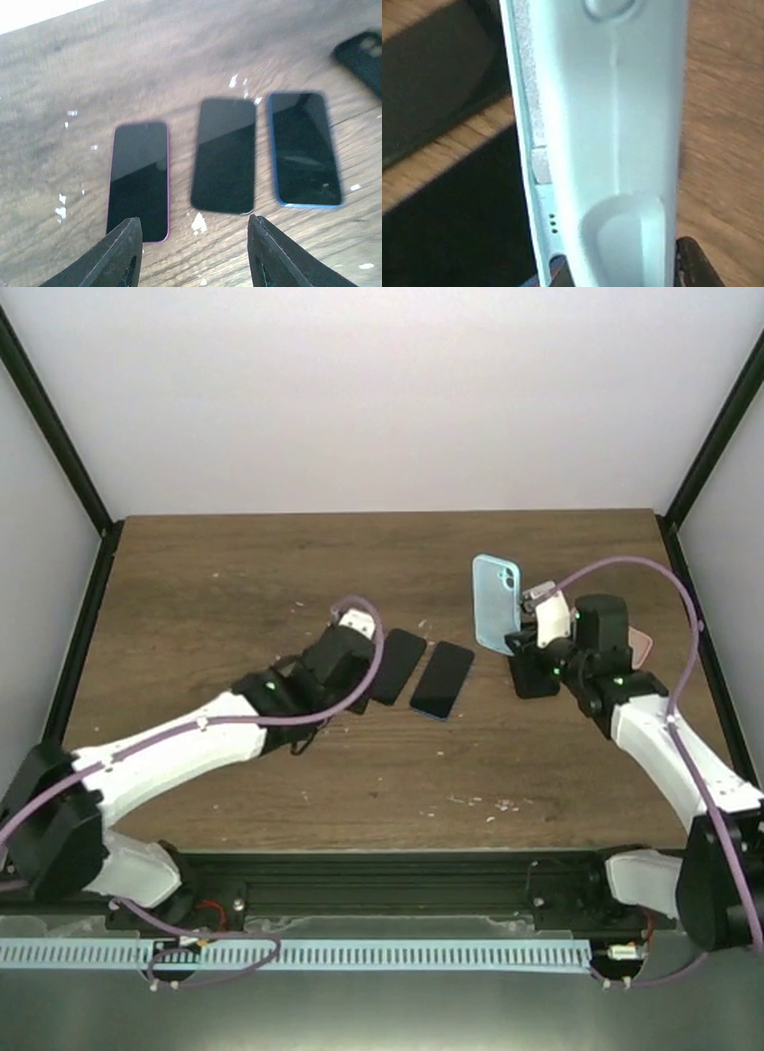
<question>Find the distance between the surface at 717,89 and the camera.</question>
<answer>About 0.278 m from the camera.</answer>
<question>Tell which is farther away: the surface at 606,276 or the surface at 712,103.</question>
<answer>Probably the surface at 712,103.</answer>
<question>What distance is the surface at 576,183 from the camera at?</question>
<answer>About 0.056 m from the camera.</answer>
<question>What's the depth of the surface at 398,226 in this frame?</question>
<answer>The camera is 0.275 m from the surface at 398,226.</answer>
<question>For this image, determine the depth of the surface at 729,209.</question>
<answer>Approximately 0.254 m.</answer>
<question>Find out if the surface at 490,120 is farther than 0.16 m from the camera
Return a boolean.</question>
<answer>True</answer>
